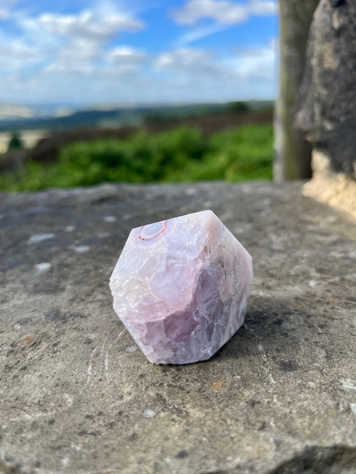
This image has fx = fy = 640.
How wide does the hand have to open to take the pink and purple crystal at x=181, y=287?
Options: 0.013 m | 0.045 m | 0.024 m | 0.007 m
0.045 m

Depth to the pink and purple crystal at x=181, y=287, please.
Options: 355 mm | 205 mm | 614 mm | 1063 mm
205 mm

